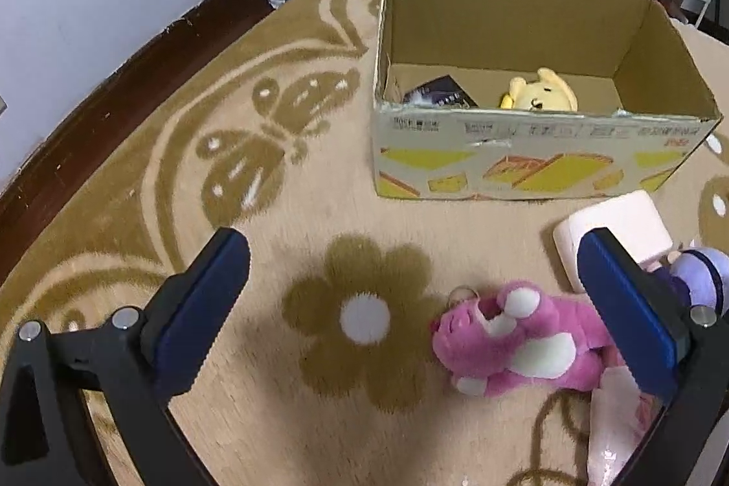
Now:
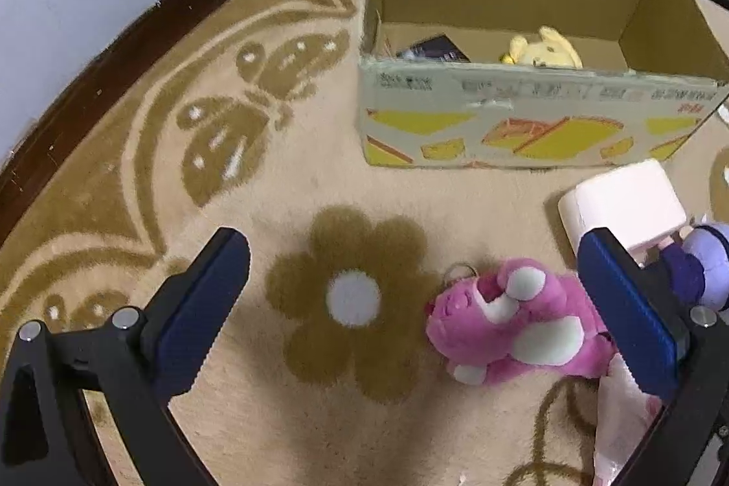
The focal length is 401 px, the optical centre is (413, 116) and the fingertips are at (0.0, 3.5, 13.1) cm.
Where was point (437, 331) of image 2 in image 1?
[442, 346]
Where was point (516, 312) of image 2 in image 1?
[514, 328]
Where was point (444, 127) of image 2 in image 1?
[448, 163]
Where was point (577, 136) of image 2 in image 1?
[571, 170]
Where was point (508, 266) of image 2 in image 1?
[506, 288]
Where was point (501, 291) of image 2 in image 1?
[500, 310]
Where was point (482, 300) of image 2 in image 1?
[483, 318]
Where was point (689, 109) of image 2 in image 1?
[675, 143]
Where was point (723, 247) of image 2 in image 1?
[708, 270]
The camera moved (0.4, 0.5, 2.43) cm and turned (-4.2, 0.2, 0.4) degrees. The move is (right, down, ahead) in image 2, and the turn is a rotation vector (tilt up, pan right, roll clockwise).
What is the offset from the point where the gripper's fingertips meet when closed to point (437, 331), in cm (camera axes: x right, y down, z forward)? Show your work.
In image 1: (442, 346)
Lens distortion: too large to triangulate
Estimated depth ≈ 17.5 cm
Right of the camera ≈ 1.1 cm
Down from the camera ≈ 10.5 cm
From the fingertips = (right, down, depth) − fingertips = (1.1, 10.5, 17.5) − (0.0, 3.5, 13.1) = (1.1, 7.0, 4.4) cm
Would the fingertips close on that exact spot? no
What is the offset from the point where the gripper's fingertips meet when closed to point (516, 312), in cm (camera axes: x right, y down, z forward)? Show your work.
In image 1: (514, 328)
Lens distortion: too large to triangulate
Estimated depth ≈ 17.3 cm
Right of the camera ≈ 5.0 cm
Down from the camera ≈ 9.5 cm
From the fingertips = (right, down, depth) − fingertips = (5.0, 9.5, 17.3) − (0.0, 3.5, 13.1) = (5.0, 6.0, 4.2) cm
Would the fingertips close on that exact spot? no
